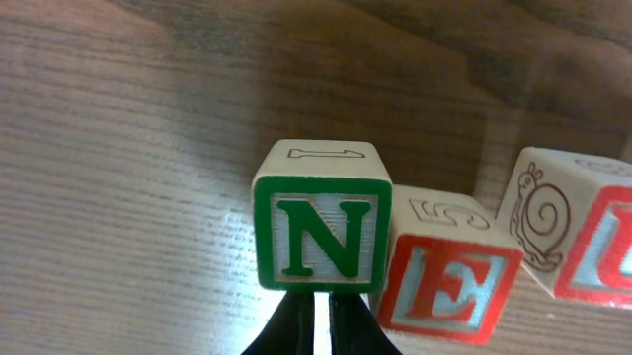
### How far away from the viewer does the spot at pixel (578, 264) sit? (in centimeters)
7.3 centimeters

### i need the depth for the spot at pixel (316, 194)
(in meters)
0.068 meters

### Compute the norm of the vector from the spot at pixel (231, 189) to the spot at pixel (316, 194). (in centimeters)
4.2 centimeters

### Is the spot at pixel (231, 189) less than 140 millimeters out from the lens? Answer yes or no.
Yes

